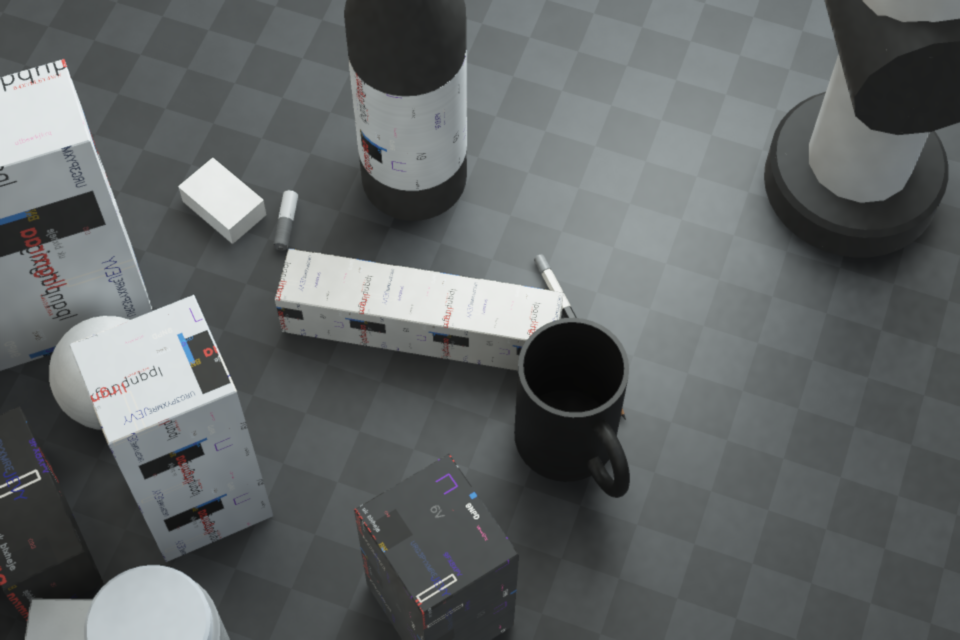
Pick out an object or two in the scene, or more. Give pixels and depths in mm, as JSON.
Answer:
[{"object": "box", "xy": [410, 309], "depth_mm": 1070}, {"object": "block", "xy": [222, 200], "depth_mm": 1141}]

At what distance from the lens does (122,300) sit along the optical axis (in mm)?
1080

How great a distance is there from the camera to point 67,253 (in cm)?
101.1

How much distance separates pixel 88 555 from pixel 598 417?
1.066 feet

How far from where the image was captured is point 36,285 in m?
1.028

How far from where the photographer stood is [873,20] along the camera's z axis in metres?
0.971

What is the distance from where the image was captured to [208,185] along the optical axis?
3.762 feet

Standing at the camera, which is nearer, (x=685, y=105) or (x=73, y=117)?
(x=73, y=117)

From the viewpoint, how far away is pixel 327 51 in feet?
4.025

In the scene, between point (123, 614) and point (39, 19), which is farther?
point (39, 19)

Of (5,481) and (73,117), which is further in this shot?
(5,481)

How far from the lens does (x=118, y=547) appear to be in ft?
3.417

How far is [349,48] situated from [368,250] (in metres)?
0.174

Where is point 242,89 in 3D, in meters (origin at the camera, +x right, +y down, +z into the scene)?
(-0.177, -0.172, 1.210)

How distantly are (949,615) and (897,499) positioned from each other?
8.1 cm

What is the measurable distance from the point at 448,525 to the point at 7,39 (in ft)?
1.871

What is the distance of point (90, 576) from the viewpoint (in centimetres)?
101.0

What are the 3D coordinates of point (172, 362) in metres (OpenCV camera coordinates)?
(-0.169, 0.023, 0.894)
